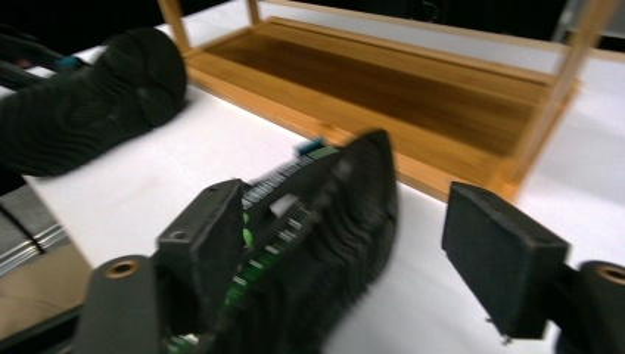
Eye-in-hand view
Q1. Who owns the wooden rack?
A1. I can't tell who owns it from the photo.

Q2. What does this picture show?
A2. It shows two dark pieces of footwear by a wooden rack on a white table, with black gripper jaws in the foreground.

Q3. Is it the case that the surface at (295, 92) is closer to the camera than the surface at (314, 239)? (Y/N)
A3. N

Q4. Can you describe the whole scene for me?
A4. A white tabletop holds a light wooden rack, with a black shoe or sandal with green markings tipped up in front of it. Another dark piece of footwear is at the upper left, near some dark equipment. Two black gripper jaws reach in from the bottom and right of the view.

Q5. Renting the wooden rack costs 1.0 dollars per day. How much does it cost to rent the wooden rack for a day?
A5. It costs 1.0 dollars per day.

Q6. What's the z-distance of the point near (89, 95) from the camera? Answer in a sentence.
A6. The point near (89, 95) sits about 288 millimeters away.

